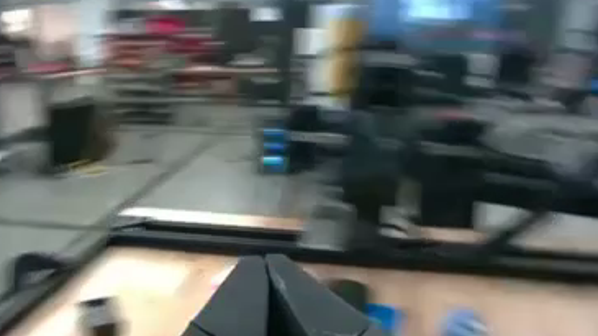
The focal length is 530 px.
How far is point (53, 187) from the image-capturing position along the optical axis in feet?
12.768

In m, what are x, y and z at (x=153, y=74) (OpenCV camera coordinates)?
(-1.433, -0.919, 5.085)

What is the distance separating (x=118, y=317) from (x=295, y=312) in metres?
0.501

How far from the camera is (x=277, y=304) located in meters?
0.084

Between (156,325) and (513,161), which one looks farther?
(513,161)

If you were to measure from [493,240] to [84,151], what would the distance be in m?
4.294

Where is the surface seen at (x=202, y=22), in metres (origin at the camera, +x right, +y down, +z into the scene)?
(-0.929, -1.391, 5.017)

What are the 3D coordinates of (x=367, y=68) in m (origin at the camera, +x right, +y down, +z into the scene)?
(0.067, -0.101, 0.558)

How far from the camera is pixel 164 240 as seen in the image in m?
0.746

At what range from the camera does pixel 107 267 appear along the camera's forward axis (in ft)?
2.189

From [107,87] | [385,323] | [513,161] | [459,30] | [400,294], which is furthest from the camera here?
[107,87]

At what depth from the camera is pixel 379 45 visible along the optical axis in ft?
1.911

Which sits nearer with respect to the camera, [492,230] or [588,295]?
[588,295]

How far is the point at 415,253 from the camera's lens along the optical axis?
0.738 m

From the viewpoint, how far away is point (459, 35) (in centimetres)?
134.1

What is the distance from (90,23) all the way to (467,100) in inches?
174.71

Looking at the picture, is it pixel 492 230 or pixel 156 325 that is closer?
pixel 156 325

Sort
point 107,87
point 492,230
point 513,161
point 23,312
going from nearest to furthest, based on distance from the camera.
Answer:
1. point 23,312
2. point 492,230
3. point 513,161
4. point 107,87

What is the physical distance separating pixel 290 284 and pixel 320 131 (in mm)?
451

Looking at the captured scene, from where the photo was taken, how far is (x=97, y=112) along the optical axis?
4.501 metres

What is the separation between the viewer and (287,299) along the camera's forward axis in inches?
3.29

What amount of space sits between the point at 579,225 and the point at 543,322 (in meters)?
0.388

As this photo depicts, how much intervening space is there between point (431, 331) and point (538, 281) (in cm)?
21.5
